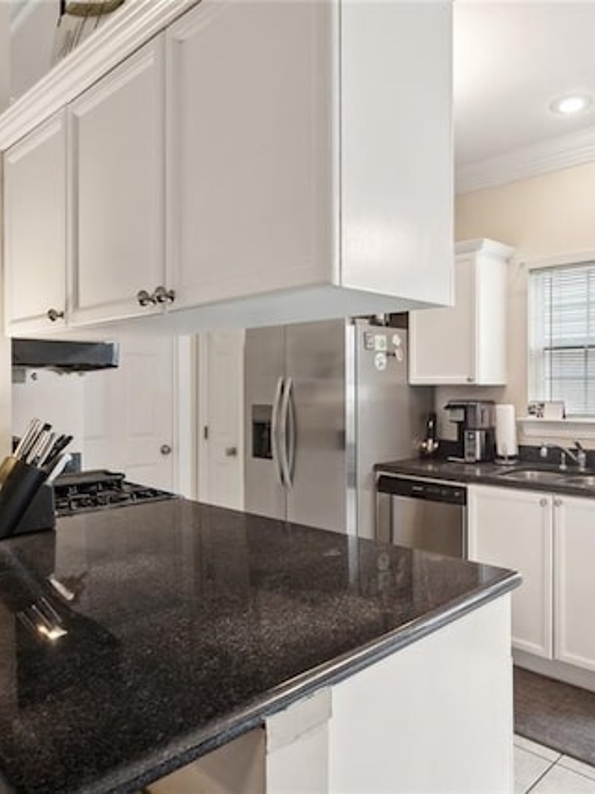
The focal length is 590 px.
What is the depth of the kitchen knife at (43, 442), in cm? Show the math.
Edge pixels: (51, 424), (34, 464)
Actual size across the view ≈ 12.5 cm
Size in pixels = √((51 − 34)² + (464 − 424)²) = 43 px
Distance = focal length × actual size ÷ size in pixels = 590 × 12.5 ÷ 43 = 171.5 cm
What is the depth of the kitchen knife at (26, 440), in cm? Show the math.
Edge pixels: (35, 418), (18, 459)
Actual size across the view ≈ 13.1 cm
Size in pixels = √((35 − 18)² + (459 − 418)²) = 44 px
Distance = focal length × actual size ÷ size in pixels = 590 × 13.1 ÷ 44 = 175.7 cm
